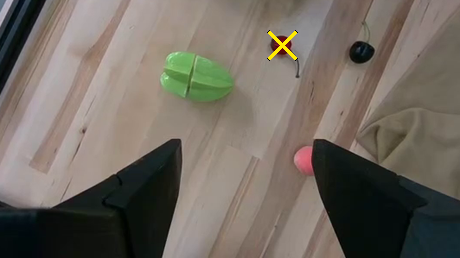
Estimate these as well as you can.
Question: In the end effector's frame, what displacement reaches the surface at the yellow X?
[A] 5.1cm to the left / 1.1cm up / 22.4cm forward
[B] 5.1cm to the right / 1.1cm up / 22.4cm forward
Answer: B

